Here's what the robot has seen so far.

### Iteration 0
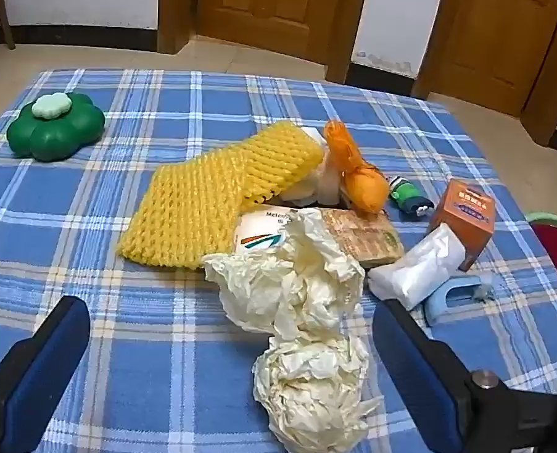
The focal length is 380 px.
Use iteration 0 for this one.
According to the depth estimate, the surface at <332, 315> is 16.4 centimeters from the camera.

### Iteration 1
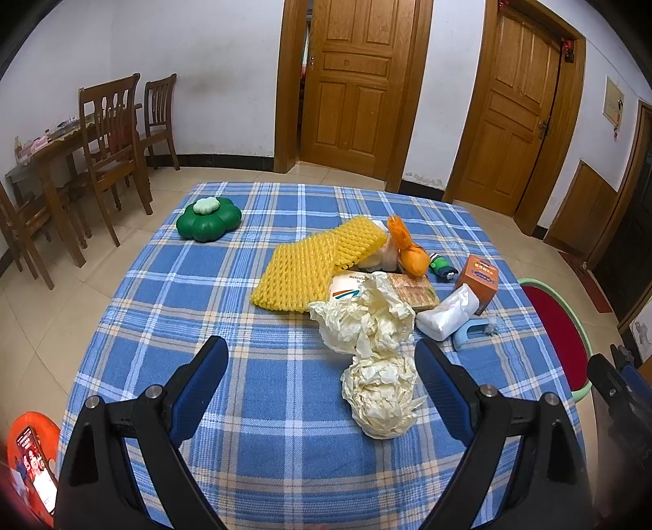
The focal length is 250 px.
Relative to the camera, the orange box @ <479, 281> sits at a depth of 23.3 centimeters.
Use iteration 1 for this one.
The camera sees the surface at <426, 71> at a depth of 113.0 centimeters.
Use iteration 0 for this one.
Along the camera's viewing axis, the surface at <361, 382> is 17.1 centimeters out.

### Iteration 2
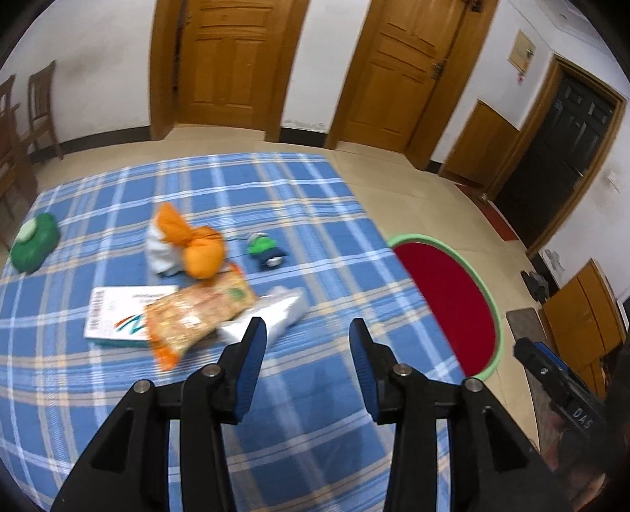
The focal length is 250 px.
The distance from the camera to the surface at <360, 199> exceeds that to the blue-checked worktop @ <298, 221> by 110.0 centimeters.
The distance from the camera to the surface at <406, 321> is 23.1 centimeters.
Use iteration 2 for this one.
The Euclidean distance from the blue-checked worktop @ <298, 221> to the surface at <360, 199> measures 117.3 centimeters.
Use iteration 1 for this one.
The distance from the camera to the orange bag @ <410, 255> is 24.0 centimeters.
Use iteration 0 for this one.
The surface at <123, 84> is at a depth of 39.5 centimeters.
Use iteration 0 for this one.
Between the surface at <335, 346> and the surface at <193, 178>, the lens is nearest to the surface at <335, 346>.
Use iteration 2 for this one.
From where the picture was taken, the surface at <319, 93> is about 140.1 centimeters away.
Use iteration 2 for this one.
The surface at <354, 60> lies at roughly 122.5 centimeters from the camera.
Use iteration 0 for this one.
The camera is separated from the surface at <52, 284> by 21.0 centimeters.
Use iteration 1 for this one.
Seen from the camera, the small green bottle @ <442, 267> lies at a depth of 28.9 centimeters.
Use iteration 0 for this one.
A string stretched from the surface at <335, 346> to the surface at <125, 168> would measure 22.1 centimeters.
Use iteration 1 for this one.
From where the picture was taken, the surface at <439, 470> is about 13.3 centimeters away.
